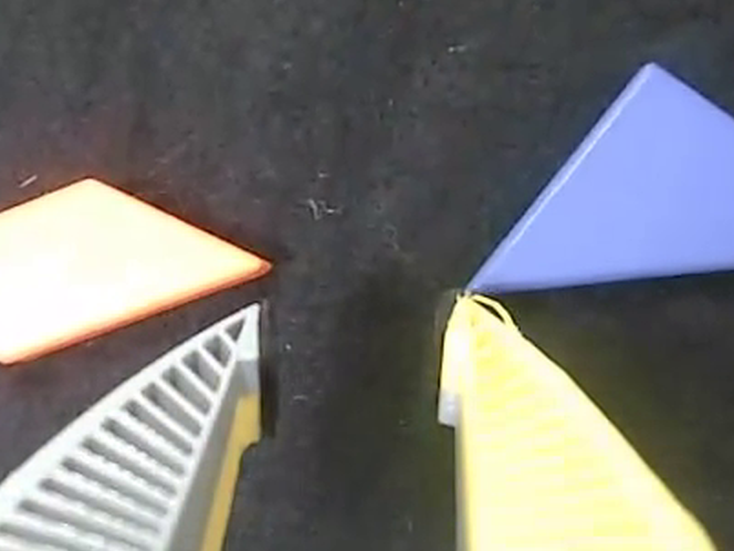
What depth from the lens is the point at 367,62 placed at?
150 millimetres

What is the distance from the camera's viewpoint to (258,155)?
0.15 meters

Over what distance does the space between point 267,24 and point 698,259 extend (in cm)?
8.5

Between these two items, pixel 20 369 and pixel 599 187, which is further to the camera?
pixel 20 369

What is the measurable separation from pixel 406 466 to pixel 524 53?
0.248 ft

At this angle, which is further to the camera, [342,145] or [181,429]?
[342,145]

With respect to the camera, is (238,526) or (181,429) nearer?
(181,429)

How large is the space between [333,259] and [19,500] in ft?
0.24

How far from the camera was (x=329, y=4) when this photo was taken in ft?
0.49

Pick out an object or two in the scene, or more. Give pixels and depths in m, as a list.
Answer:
- orange parallelogram (59, 267): 0.153 m
- purple triangle (678, 188): 0.135 m

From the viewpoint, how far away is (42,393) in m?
0.16

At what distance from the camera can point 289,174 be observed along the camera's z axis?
15.2 cm

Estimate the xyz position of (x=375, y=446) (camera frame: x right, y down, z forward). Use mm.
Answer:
(1, 30, 150)

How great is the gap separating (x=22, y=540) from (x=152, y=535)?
1.3 centimetres

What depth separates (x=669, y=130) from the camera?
13.5 centimetres

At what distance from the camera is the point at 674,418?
0.471ft

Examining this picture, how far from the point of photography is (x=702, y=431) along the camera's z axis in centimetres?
14.3

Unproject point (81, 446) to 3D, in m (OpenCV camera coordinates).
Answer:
(-0.034, 0.020, 0.098)
